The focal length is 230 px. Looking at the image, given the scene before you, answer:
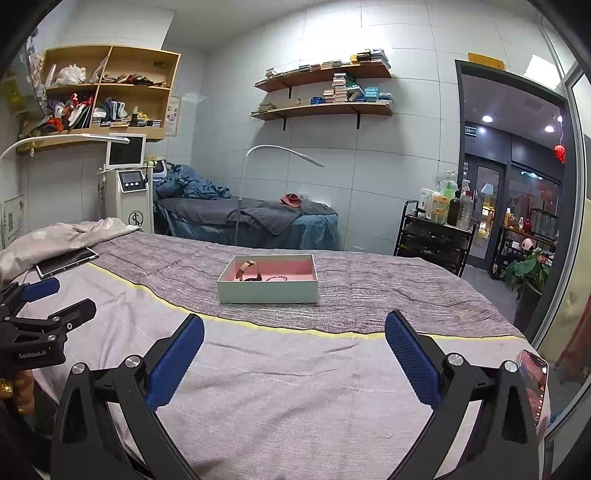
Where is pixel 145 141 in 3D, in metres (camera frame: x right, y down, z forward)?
(-1.232, -0.885, 1.408)

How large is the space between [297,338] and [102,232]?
0.900 meters

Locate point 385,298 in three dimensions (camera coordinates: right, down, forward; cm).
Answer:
(18.8, 10.4, 43.8)

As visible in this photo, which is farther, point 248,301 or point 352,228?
point 352,228

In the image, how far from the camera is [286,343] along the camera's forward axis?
1.041 feet

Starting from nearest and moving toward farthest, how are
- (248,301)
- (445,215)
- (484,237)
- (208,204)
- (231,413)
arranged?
(231,413)
(248,301)
(445,215)
(208,204)
(484,237)

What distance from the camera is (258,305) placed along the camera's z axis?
0.429 meters

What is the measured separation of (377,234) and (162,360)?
1587mm

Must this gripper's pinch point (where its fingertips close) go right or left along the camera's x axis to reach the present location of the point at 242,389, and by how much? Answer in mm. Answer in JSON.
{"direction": "left", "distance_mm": 62}

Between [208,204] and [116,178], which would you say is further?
[208,204]

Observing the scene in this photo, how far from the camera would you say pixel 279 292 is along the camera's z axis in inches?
16.83

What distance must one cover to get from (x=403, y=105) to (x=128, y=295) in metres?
1.726

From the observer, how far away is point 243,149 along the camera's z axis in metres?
2.116

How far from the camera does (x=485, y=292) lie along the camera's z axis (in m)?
2.015

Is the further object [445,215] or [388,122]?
[388,122]

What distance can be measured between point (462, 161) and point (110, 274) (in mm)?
1760

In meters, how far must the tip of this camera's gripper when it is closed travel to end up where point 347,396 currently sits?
0.167

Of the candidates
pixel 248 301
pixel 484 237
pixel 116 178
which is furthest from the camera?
pixel 484 237

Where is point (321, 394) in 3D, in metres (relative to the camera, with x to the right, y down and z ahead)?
(0.029, 0.165, 0.217)

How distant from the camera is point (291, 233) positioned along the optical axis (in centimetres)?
117.2

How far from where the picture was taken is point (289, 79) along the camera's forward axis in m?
1.495

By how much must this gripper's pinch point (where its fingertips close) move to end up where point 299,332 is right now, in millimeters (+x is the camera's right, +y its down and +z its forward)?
(6, 97, 214)

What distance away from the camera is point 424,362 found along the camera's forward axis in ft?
0.222

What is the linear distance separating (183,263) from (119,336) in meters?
0.343

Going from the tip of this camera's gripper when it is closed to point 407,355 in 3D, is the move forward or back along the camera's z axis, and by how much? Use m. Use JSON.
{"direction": "back", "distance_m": 0.047}

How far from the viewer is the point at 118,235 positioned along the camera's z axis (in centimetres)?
72.4

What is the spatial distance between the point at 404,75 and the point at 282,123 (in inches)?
44.09
